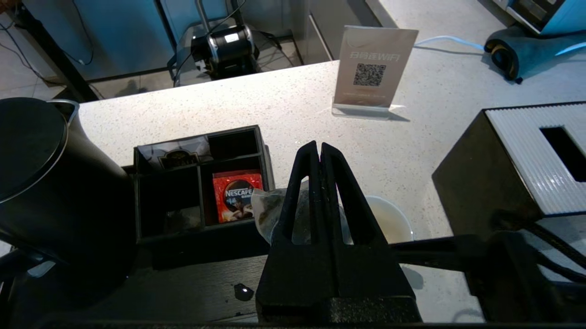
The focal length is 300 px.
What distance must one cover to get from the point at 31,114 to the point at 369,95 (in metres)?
0.44

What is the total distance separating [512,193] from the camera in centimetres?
29.6

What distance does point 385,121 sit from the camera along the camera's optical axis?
1.685ft

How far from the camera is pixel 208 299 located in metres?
0.38

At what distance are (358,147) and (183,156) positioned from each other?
269 millimetres

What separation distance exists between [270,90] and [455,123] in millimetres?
330

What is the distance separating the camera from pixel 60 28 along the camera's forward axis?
4.531 feet

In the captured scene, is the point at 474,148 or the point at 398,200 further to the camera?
the point at 398,200

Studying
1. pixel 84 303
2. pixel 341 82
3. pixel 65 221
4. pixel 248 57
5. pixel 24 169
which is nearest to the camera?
pixel 24 169

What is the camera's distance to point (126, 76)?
172.4cm

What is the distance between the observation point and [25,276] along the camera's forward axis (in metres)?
0.40

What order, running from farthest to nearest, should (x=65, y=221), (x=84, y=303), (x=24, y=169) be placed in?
(x=84, y=303) → (x=65, y=221) → (x=24, y=169)

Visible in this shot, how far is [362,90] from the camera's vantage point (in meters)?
0.49

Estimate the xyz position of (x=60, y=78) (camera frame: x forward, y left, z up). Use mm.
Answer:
(1312, 1049, 401)

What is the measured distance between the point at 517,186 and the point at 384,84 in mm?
252

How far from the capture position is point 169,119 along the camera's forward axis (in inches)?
20.66

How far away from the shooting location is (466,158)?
36.5cm

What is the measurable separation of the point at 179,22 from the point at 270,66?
20.64 inches

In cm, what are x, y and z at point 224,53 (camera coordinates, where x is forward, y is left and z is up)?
(125.3, 30.0, 48.6)

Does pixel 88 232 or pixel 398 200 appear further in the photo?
pixel 398 200

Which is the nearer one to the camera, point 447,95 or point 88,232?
point 88,232

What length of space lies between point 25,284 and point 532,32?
93.9cm

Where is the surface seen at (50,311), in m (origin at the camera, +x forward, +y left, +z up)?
(0.375, 0.314, -0.184)
